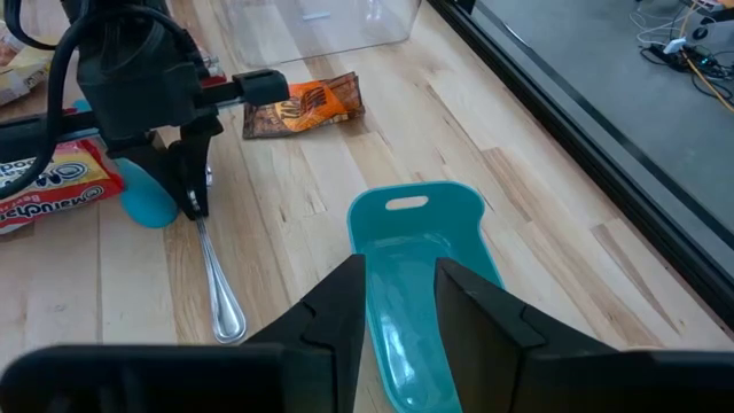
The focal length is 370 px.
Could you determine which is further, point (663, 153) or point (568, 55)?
point (568, 55)

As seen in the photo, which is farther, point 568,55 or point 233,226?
point 568,55

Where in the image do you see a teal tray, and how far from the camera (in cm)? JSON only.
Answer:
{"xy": [419, 258], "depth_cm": 30.6}

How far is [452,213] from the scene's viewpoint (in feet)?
0.97

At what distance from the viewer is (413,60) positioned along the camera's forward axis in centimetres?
47.4

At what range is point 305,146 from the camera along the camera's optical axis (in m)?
0.37

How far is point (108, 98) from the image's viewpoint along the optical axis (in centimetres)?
19.3

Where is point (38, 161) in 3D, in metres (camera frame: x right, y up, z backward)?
(-0.197, 0.028, -0.222)

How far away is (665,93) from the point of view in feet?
7.13

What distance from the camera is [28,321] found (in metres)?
0.25

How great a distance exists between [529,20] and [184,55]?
9.405ft

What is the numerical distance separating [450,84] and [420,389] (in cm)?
34.6

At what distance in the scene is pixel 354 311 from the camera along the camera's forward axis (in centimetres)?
7.7

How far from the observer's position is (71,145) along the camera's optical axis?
295 millimetres

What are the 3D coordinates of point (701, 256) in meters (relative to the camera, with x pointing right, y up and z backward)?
(0.294, -0.042, -0.326)

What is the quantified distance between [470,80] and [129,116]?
1.251 ft

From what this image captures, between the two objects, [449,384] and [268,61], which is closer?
[449,384]

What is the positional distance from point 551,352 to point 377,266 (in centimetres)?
24.4
